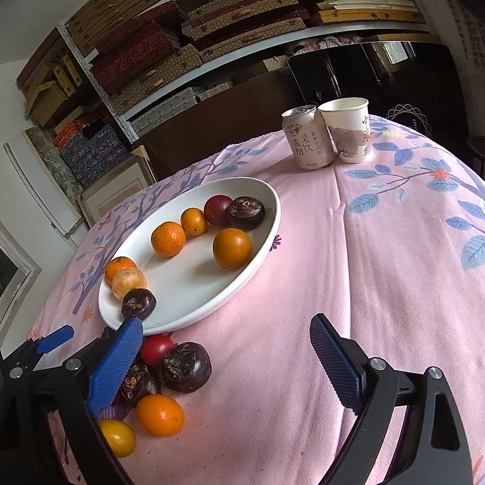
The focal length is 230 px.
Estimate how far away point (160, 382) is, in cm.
17.2
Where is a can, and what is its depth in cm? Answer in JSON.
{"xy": [303, 125], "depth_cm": 26.4}
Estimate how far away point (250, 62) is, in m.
0.856
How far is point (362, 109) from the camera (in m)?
0.209
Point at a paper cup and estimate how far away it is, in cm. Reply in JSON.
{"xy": [347, 115], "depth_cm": 21.8}
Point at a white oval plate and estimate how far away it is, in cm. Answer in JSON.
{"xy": [189, 285], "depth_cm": 24.5}
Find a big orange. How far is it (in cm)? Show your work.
Location: (168, 238)
Edges: (156, 252), (181, 226)
Size in the image = sqrt((181 - 156)^2 + (252 - 226)^2) = 36 px
Actual size: about 4.6 cm
Distance from the camera = focal length * actual size / size in the image = 230 * 4.6 / 36 = 29.4 cm
